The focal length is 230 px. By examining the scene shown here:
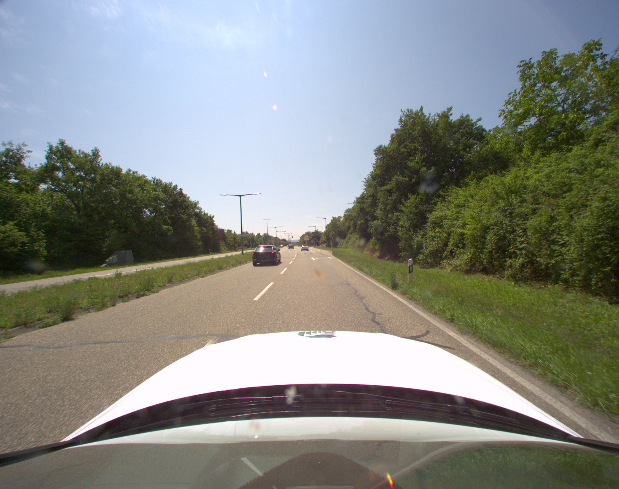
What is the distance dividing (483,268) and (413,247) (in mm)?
6463

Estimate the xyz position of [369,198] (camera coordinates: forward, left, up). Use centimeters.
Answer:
(2319, -558, 443)

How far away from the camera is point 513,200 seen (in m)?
9.17

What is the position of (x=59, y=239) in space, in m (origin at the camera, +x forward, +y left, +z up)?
(21.34, 23.46, 0.31)

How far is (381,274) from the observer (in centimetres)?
952

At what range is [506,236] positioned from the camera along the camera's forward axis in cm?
868

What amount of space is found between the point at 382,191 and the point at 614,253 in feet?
53.5

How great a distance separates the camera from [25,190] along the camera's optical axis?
20966 millimetres

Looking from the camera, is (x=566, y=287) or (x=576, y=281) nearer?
(x=576, y=281)

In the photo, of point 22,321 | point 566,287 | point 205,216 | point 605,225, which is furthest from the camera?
point 205,216

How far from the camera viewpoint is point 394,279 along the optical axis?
305 inches

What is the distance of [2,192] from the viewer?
1767 cm

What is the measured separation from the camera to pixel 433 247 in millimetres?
13612

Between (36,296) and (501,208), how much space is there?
15.7 m

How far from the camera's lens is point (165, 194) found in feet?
138

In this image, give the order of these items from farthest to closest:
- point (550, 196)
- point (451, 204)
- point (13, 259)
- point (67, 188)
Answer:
1. point (67, 188)
2. point (13, 259)
3. point (451, 204)
4. point (550, 196)

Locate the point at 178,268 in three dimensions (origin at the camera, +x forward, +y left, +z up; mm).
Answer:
(14232, 8280, -1545)

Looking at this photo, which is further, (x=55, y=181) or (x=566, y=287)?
(x=55, y=181)

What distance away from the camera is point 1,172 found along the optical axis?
19179 mm

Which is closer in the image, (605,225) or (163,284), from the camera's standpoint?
(605,225)

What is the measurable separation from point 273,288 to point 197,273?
5747 millimetres

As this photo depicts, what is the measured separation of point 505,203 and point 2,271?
31146mm

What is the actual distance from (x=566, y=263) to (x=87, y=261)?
33700mm
